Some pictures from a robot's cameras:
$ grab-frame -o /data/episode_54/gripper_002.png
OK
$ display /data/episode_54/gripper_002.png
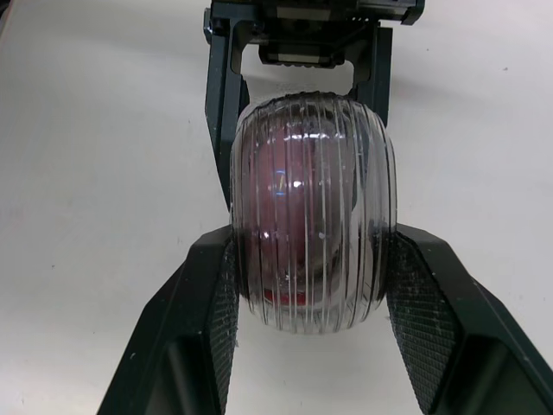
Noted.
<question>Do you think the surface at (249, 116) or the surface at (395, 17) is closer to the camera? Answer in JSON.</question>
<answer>{"result": "surface at (249, 116)"}</answer>
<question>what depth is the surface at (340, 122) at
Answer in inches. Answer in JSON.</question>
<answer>{"result_in": 3.3}</answer>
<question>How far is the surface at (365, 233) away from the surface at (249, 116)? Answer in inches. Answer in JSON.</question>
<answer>{"result_in": 1.7}</answer>
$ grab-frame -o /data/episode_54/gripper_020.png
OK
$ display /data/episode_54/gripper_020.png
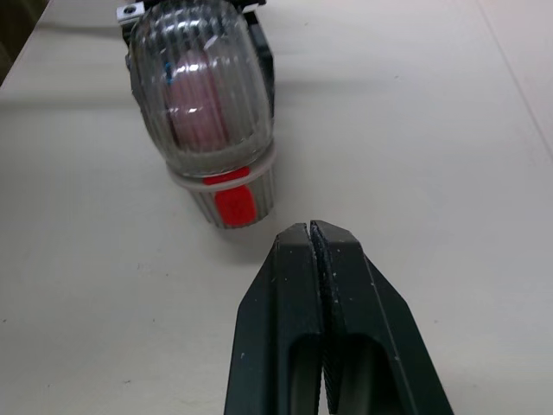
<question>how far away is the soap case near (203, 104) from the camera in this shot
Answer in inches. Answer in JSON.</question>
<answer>{"result_in": 4.7}</answer>
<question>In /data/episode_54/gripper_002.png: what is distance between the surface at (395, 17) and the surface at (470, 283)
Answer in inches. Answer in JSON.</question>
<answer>{"result_in": 3.9}</answer>
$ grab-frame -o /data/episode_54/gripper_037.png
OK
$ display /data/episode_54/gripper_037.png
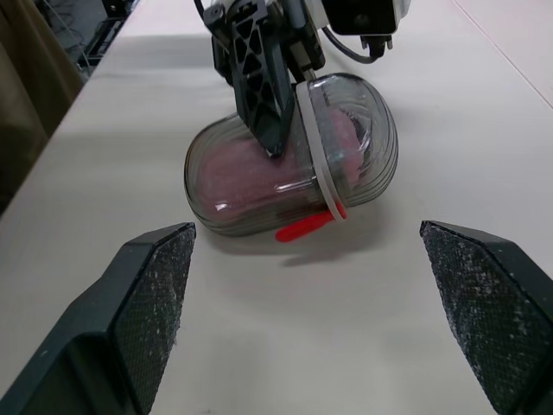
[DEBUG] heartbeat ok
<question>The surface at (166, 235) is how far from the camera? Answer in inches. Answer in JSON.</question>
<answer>{"result_in": 3.3}</answer>
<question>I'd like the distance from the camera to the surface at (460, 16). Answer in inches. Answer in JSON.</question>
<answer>{"result_in": 14.5}</answer>
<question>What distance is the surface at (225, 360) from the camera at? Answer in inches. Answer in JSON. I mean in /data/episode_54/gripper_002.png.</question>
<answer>{"result_in": 2.8}</answer>
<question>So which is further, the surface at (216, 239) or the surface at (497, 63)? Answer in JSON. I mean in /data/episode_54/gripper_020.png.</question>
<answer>{"result": "surface at (497, 63)"}</answer>
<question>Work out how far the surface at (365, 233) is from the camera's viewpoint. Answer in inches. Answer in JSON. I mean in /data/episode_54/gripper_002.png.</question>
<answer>{"result_in": 3.2}</answer>
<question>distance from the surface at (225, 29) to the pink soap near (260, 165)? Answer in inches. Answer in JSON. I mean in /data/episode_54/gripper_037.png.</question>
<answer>{"result_in": 3.0}</answer>
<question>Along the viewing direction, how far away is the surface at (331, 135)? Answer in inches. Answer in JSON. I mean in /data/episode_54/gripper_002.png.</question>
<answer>{"result_in": 3.2}</answer>
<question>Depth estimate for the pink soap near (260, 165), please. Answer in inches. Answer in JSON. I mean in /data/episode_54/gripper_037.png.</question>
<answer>{"result_in": 6.5}</answer>
